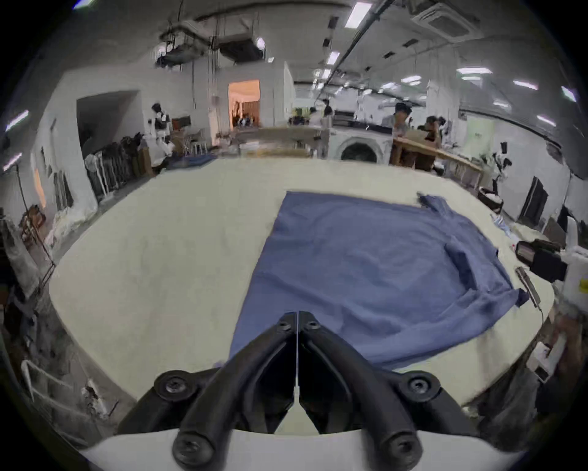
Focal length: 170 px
the point at x=243, y=322 observed depth: 20 cm
the point at x=192, y=112 observed depth: 409 cm
the point at x=181, y=299 observed depth: 21 cm
the point at x=159, y=155 observed depth: 270 cm
the point at x=219, y=121 observed depth: 492 cm
the point at x=277, y=98 observed depth: 466 cm
the point at x=390, y=130 z distance from camera: 119 cm
true distance the point at x=390, y=130 to the point at x=277, y=98: 524 cm
